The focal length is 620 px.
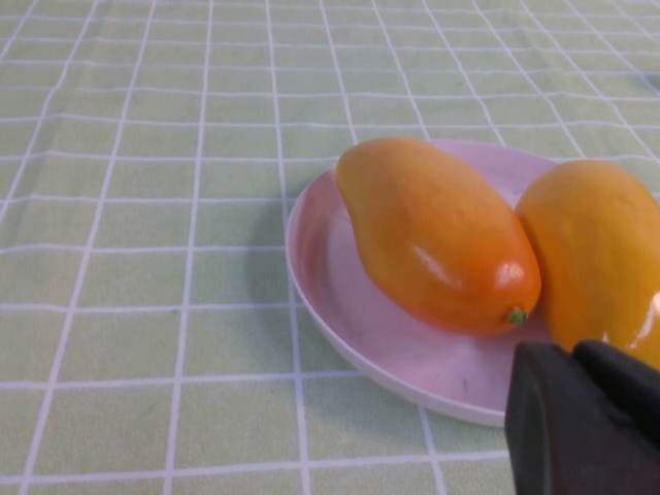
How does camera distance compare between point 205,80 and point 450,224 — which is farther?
point 205,80

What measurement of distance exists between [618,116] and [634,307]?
0.278 meters

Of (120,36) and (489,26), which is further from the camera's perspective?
(489,26)

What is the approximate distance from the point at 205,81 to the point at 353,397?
28.2 centimetres

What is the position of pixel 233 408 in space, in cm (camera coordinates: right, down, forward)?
(-3.7, 6.1, 24.7)

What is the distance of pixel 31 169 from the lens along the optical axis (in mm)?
354

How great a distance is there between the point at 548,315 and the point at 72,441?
0.616 ft

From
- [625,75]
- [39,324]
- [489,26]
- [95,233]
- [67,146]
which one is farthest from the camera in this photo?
[489,26]

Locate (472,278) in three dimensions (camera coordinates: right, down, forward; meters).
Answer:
(0.055, 0.009, 0.233)

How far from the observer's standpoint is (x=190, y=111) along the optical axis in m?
0.413

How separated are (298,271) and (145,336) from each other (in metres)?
0.073

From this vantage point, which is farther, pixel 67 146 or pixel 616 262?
pixel 67 146

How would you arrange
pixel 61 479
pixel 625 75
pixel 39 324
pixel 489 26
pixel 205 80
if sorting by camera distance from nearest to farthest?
pixel 61 479, pixel 39 324, pixel 205 80, pixel 625 75, pixel 489 26

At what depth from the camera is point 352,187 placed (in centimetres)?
28.4

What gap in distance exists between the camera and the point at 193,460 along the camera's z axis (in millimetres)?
230

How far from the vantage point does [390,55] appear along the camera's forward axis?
0.499 meters

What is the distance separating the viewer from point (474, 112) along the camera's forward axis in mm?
439

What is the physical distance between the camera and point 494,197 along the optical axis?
0.263 m

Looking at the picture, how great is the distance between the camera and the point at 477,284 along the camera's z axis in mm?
233

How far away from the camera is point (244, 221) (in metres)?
0.334

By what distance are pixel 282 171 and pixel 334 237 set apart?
0.069m

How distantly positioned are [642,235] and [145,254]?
22.2cm

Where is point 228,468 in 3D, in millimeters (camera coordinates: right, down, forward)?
(-36, 78, 228)
